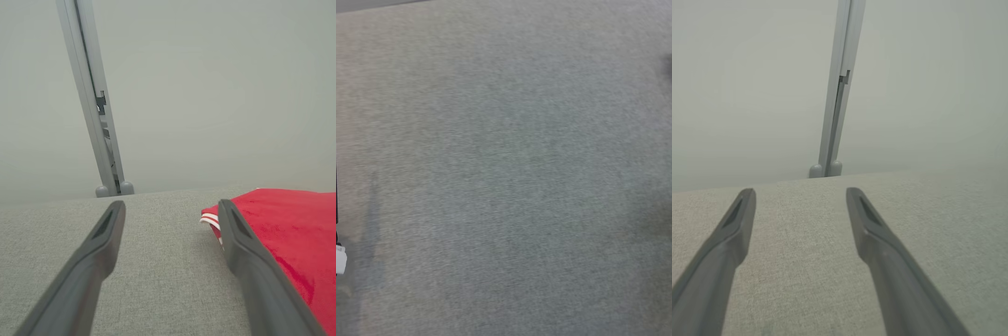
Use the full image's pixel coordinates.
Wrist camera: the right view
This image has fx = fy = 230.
(1) whats closer to the camera pixel [818, 154] or pixel [918, 177]
Tell me briefly.
Solution: pixel [918, 177]
(2) Nearer to camera: pixel [888, 128], or pixel [919, 159]? Tell me briefly.
Solution: Going with pixel [888, 128].
(3) Please report the distance between the lens and pixel [840, 298]. [cm] Tell me briefly.
Solution: Roughly 18.5 cm.
(4) Quick one: pixel [881, 242] nearer the lens than pixel [743, 301]?
Solution: yes
